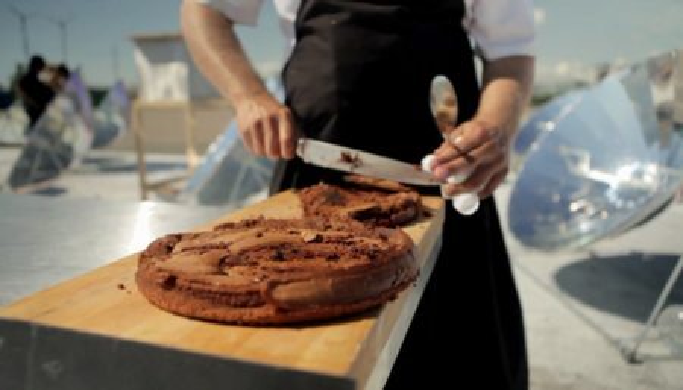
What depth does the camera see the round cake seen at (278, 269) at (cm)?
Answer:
73.7 centimeters.
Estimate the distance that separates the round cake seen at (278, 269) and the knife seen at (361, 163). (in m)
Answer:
0.345 meters.
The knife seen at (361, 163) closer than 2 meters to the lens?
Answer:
Yes.
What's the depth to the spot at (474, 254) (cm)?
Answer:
117.5 centimeters.
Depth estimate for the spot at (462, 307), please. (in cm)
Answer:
116.5 centimeters.
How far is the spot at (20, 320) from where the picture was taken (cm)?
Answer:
69.1 centimeters.
